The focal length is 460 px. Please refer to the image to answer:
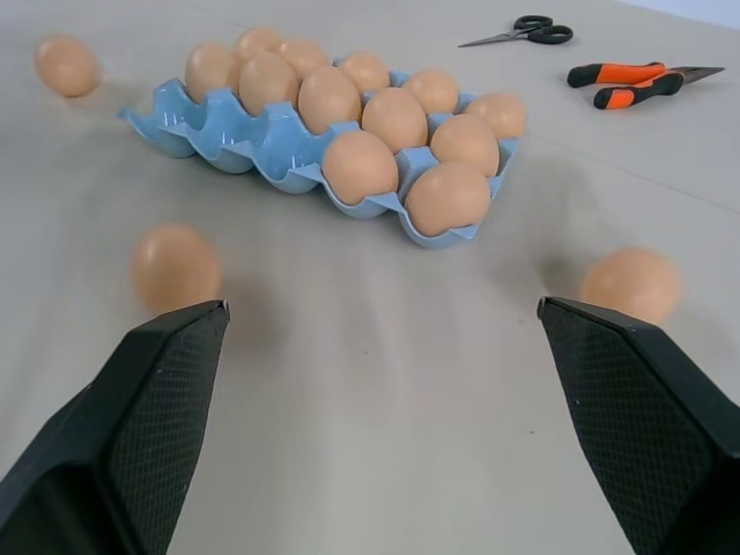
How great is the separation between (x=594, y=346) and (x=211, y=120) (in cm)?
29.5

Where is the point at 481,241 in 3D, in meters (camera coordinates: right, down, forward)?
(0.073, -0.022, 0.281)

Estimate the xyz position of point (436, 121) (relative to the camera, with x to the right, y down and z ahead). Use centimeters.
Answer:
(4.8, -10.2, 30.0)

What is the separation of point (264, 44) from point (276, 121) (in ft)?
0.343

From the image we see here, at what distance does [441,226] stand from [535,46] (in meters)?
0.371

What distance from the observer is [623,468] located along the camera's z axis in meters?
0.072

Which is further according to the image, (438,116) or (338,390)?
(438,116)

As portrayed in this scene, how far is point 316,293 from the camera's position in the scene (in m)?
0.245

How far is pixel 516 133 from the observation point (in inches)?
11.98

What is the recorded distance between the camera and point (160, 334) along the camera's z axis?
0.074 m

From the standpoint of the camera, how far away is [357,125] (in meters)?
0.307

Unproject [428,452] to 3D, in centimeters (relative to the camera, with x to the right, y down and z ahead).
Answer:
(2.7, 7.2, 18.6)

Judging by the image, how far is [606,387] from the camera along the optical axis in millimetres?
77

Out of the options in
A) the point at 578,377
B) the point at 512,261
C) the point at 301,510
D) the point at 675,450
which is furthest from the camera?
the point at 512,261

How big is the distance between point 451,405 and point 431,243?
0.326 ft

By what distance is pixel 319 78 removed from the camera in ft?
0.999

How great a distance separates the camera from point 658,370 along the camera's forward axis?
66mm

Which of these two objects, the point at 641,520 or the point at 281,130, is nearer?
the point at 641,520

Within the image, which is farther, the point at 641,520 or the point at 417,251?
the point at 417,251

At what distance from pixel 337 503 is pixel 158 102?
11.05 inches

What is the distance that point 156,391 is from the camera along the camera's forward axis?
0.067m

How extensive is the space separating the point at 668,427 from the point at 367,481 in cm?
13.6

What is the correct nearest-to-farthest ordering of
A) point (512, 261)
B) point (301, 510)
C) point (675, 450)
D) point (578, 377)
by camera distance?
point (675, 450), point (578, 377), point (301, 510), point (512, 261)
